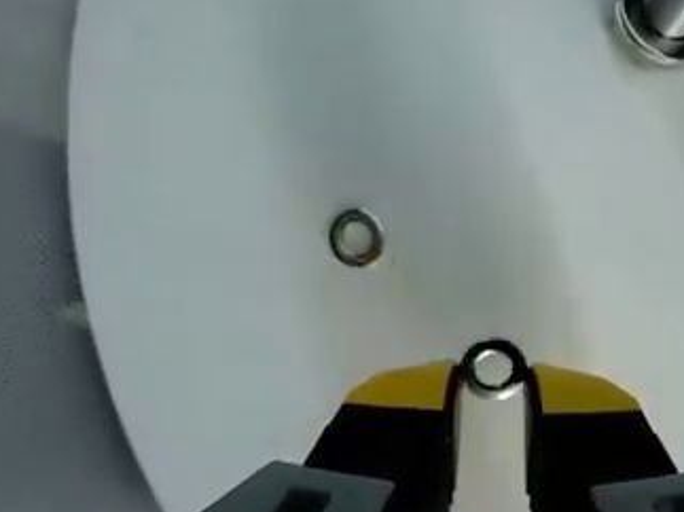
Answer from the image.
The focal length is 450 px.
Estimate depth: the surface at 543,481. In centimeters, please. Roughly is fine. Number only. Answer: 7
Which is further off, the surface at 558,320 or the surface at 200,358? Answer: surface at 200,358
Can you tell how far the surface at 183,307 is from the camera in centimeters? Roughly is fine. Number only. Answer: 17
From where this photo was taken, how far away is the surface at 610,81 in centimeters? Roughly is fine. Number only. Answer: 12
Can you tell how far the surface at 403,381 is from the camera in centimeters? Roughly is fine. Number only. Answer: 10
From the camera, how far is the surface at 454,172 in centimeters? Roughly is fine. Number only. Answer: 14
